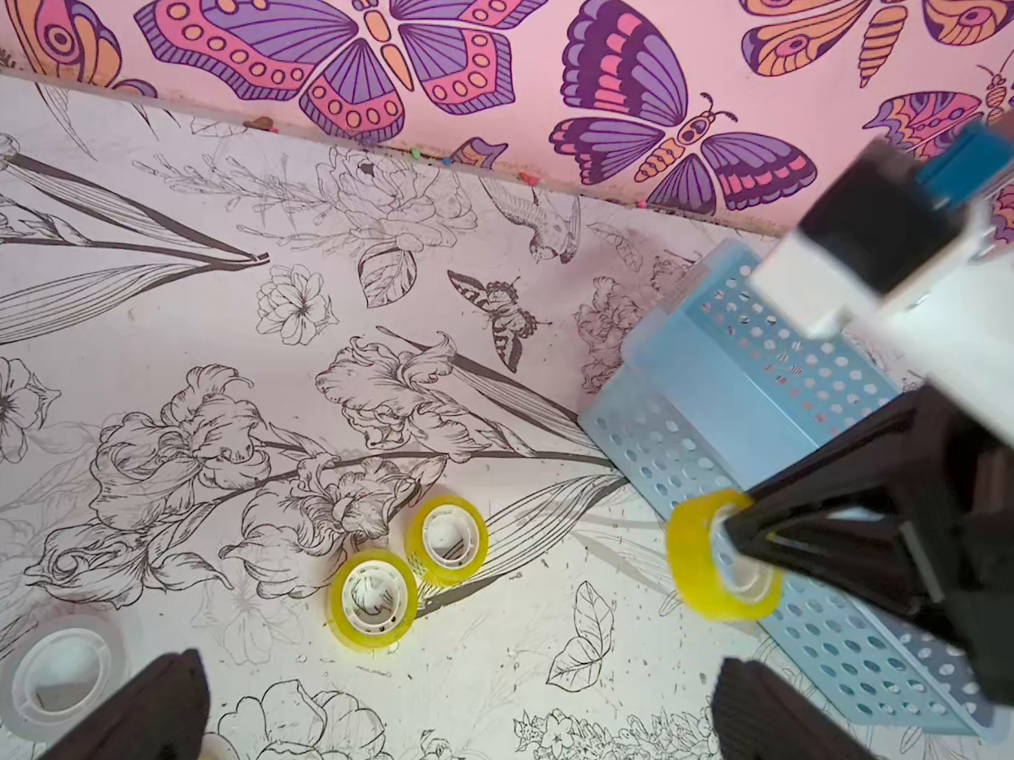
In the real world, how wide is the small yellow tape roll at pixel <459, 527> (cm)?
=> 4.9
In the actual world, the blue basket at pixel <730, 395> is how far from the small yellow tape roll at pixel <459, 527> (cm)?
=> 29.1
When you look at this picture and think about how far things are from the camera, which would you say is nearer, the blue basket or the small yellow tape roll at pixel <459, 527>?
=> small yellow tape roll
